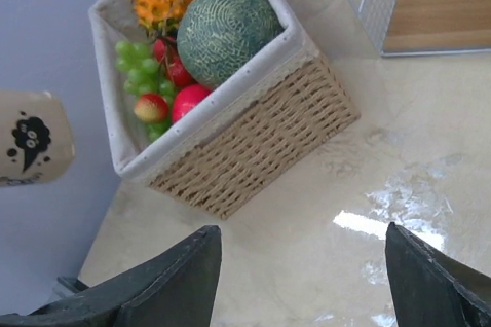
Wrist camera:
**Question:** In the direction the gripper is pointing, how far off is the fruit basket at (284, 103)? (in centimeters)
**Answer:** The fruit basket at (284, 103) is 27.8 cm ahead.

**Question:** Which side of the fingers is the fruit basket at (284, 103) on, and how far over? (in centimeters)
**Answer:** 2.3 cm left to line up with the fruit basket at (284, 103).

